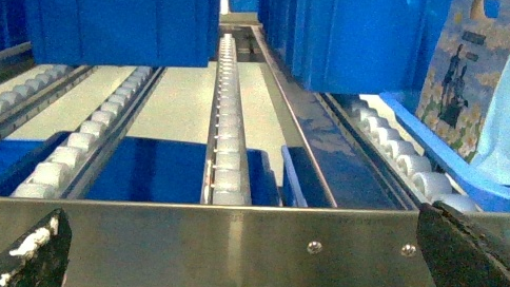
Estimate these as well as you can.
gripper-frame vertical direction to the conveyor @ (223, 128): Down.
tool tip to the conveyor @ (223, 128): 36.7 centimeters.
